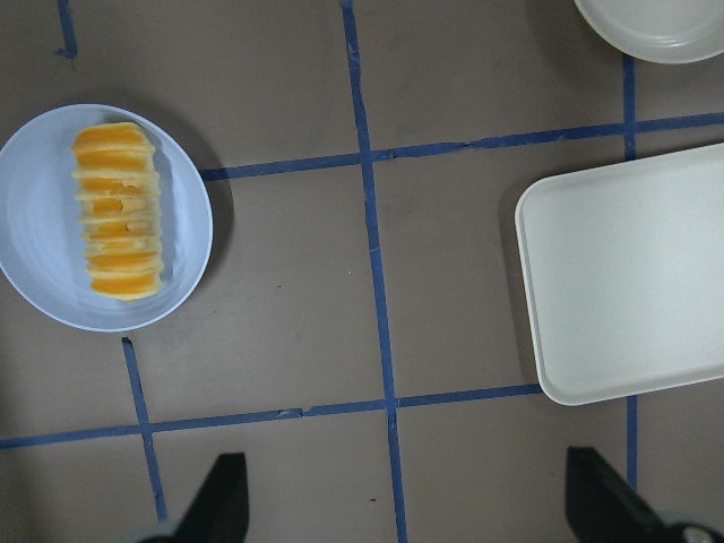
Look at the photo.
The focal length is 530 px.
Between the spot at pixel (88, 203) and the spot at pixel (101, 343), the one more in the foreground is the spot at pixel (88, 203).
The spot at pixel (358, 192) lies at roughly 18.8 inches from the camera.
The spot at pixel (457, 59) lies at roughly 17.9 inches from the camera.
